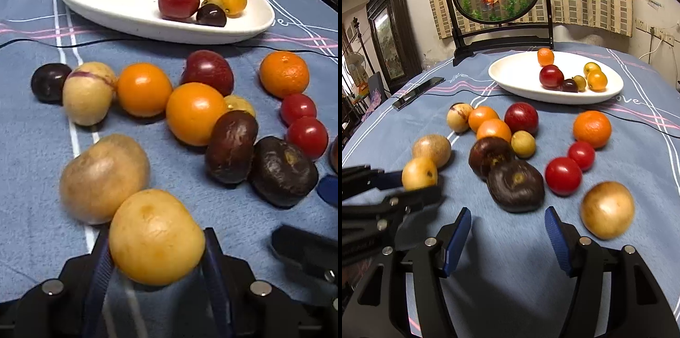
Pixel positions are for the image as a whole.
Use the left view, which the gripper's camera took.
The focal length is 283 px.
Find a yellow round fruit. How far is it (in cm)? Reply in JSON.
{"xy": [156, 236], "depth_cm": 9.7}
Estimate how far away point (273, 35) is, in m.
0.290
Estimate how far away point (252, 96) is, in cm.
21.7
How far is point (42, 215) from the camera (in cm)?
13.6
